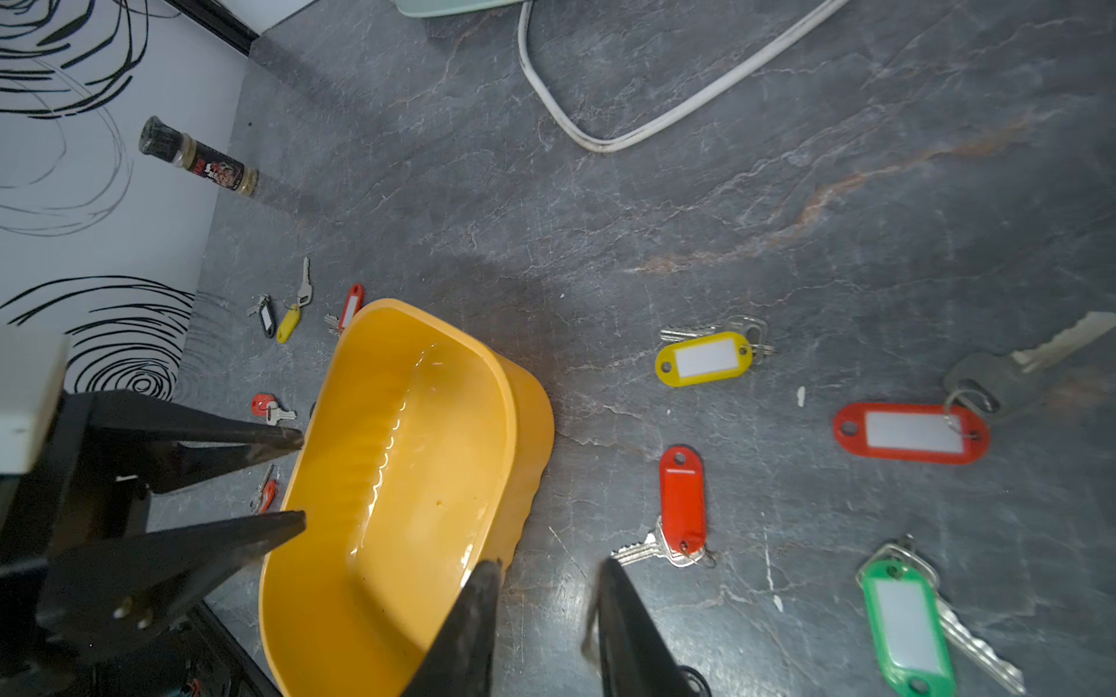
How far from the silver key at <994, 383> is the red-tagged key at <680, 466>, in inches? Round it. 5 in
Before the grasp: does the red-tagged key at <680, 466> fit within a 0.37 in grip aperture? No
